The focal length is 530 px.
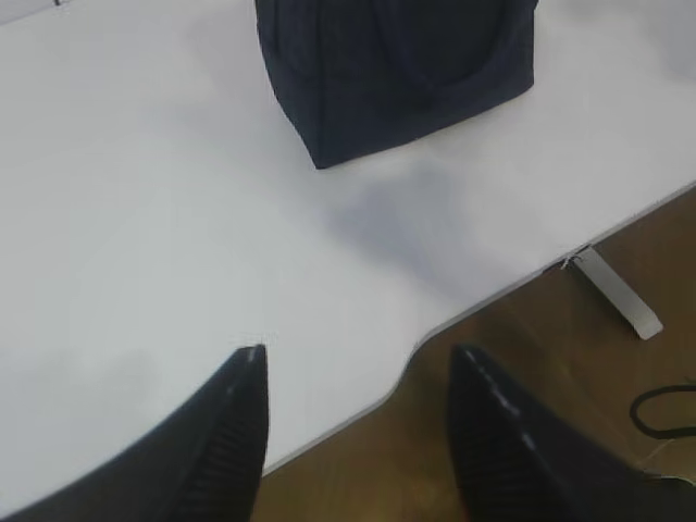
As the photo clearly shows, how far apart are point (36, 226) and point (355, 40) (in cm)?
30.0

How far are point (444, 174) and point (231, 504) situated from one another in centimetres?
37.1

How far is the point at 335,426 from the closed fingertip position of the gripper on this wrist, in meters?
0.241

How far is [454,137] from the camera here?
1.537 feet

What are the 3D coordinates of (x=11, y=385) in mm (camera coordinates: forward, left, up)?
(371, 232, -97)

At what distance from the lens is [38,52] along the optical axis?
56.2 centimetres

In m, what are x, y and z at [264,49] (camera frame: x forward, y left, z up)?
(0.398, 0.062, 0.144)

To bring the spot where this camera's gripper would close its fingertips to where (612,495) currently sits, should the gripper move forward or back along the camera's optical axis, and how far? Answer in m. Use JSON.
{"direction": "back", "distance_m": 0.050}

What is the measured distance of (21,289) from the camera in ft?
1.351

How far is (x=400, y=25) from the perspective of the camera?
359 mm

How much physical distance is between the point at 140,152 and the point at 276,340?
0.225 meters

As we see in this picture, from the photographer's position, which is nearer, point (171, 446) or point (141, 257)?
point (171, 446)

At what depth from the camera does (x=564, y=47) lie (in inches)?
20.48

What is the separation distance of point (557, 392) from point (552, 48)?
433mm

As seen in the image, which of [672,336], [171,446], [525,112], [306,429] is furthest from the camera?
[672,336]

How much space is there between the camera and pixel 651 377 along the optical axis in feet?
2.350

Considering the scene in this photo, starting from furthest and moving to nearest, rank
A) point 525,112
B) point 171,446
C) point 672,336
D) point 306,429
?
point 672,336
point 525,112
point 306,429
point 171,446

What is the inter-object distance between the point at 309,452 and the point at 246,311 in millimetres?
107

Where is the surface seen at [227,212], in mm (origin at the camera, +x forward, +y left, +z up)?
(440, 99, 26)

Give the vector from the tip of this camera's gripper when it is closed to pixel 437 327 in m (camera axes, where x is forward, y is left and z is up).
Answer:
(0.259, -0.061, -0.024)

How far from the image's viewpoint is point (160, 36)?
56.6cm

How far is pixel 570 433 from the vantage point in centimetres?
8.8

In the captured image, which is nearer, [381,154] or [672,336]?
[381,154]

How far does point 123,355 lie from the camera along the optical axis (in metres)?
0.379

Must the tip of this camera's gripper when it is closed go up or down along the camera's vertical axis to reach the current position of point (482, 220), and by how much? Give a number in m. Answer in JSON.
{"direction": "up", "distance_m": 0.054}

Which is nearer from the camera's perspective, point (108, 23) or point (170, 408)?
point (170, 408)

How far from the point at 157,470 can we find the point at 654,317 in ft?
2.699
